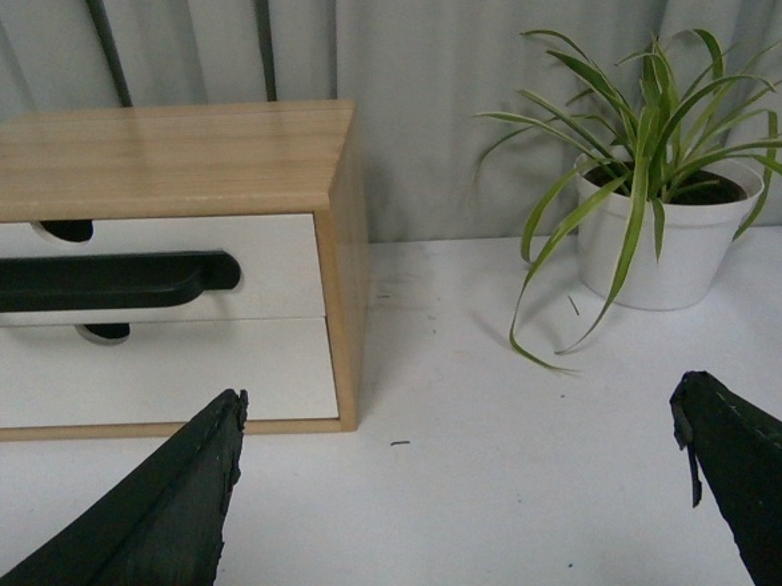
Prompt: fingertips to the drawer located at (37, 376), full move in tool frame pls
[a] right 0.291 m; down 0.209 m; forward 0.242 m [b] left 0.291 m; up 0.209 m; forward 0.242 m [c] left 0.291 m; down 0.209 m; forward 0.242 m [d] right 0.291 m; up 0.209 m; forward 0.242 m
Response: [c]

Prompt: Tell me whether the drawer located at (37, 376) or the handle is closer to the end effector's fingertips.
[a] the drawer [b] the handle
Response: [b]

